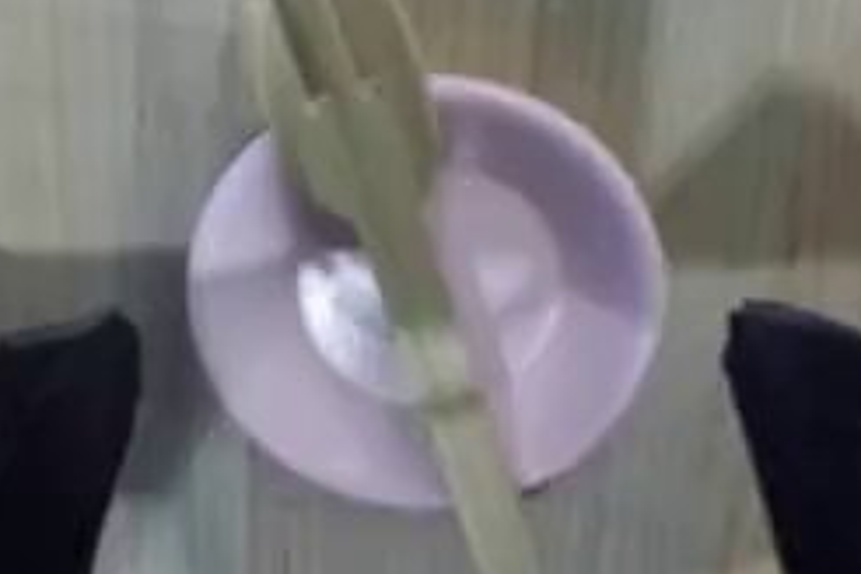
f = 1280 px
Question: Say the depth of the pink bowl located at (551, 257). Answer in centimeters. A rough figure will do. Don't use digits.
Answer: twenty-two centimetres

